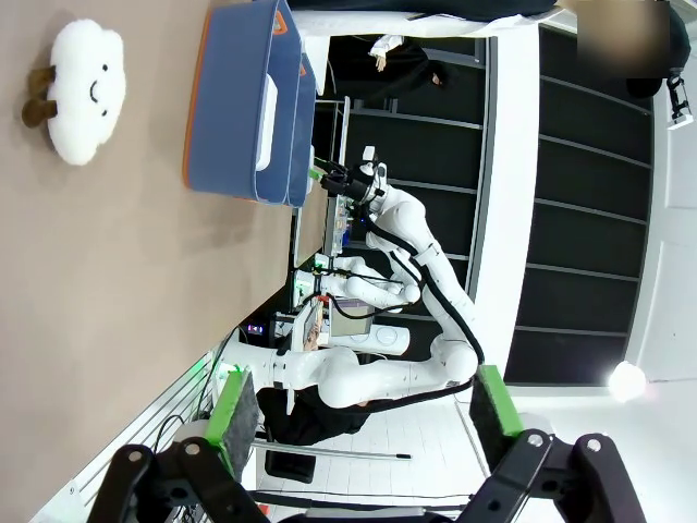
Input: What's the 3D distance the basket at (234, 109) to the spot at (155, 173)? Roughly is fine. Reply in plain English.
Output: That's roughly 12 centimetres.
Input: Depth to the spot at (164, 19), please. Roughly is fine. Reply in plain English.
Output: 32 centimetres from the camera.
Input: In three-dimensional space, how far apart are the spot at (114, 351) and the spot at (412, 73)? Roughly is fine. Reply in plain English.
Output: 272 centimetres or so.
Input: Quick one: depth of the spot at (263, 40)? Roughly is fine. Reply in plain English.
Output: Around 41 centimetres.
